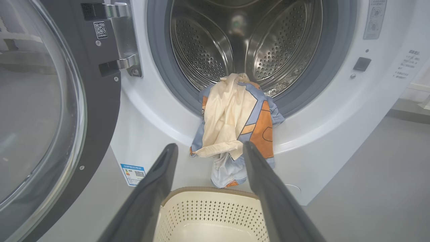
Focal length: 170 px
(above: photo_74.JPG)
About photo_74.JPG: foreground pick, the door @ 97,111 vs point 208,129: door @ 97,111
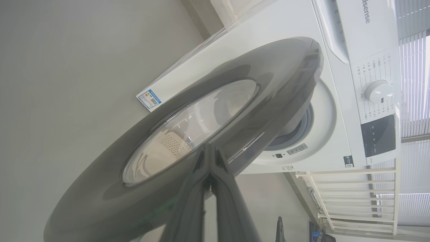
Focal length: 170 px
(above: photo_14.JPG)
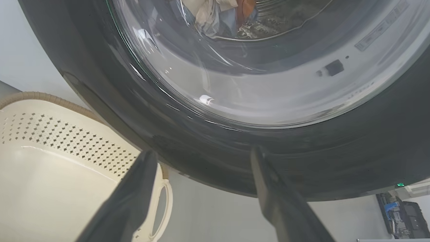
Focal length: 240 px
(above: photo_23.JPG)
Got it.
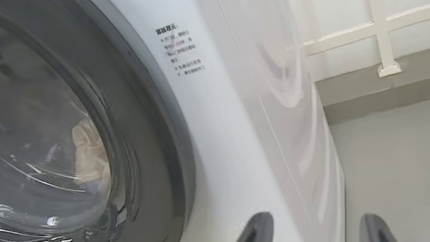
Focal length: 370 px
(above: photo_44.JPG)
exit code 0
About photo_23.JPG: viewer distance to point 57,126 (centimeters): 39
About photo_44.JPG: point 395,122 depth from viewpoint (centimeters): 92
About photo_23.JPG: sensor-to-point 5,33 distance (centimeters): 31
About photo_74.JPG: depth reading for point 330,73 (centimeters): 28
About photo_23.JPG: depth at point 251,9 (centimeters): 38
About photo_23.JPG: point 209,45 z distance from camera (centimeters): 36
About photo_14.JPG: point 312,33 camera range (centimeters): 34
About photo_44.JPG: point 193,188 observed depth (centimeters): 39
